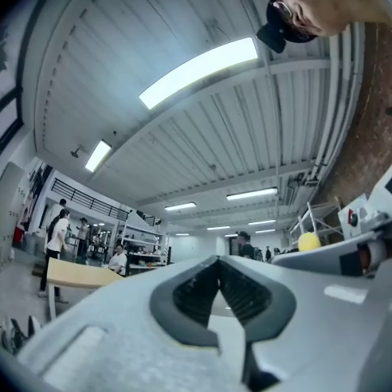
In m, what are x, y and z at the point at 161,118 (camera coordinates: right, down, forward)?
(-0.422, -0.900, 1.261)

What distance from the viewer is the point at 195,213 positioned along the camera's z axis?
4.317m

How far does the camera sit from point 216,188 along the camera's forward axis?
260.4 centimetres

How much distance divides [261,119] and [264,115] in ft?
0.242

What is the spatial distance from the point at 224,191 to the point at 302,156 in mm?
1906

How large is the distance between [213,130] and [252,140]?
0.599 metres

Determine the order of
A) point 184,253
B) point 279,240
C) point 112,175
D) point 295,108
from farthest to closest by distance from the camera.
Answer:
point 184,253 → point 279,240 → point 112,175 → point 295,108

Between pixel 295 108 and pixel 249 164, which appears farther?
pixel 249 164

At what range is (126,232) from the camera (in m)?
3.320

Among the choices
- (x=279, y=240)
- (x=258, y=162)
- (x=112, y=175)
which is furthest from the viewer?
(x=279, y=240)

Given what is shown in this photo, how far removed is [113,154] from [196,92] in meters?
1.687

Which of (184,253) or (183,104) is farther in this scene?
(184,253)

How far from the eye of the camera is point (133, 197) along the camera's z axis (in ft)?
12.812

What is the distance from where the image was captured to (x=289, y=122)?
46.42 inches

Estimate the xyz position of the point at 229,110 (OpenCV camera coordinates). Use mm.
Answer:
(384, -1053, 1249)

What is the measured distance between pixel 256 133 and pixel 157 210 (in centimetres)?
381.4

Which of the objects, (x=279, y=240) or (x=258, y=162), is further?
(x=279, y=240)

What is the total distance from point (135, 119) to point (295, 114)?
7.024 feet

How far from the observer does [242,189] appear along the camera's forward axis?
9.523ft

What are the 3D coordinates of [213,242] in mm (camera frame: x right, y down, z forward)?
(611, 1738, 4247)

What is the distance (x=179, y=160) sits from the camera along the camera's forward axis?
2.173 m

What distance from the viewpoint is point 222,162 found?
6.902 ft

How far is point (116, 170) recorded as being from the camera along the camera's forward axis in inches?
100.24
